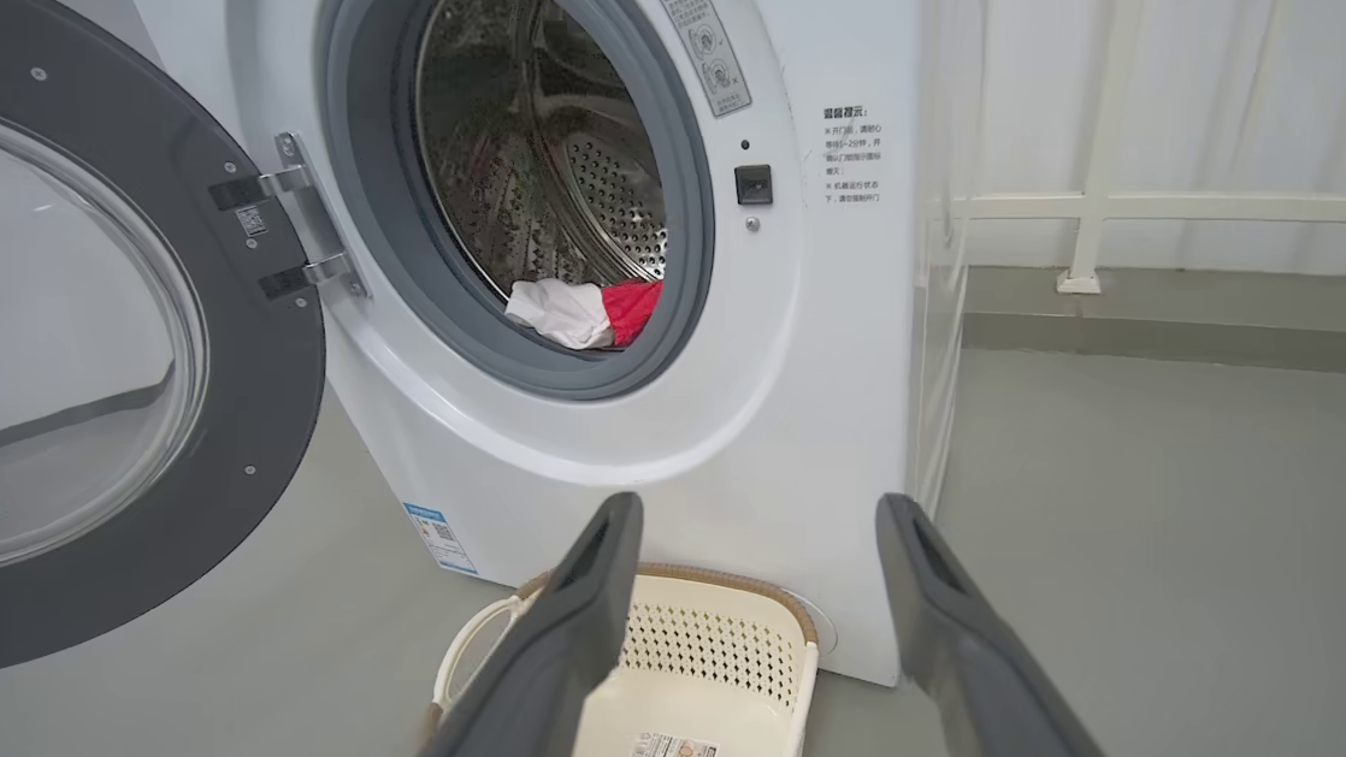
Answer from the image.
Operator: I'd like the distance from the camera to the latch. In mm, please. Leave out the unit.
Robot: 482
Operator: How far away from the viewer does the white railing sit (mm)? Leave out the unit.
Robot: 1098
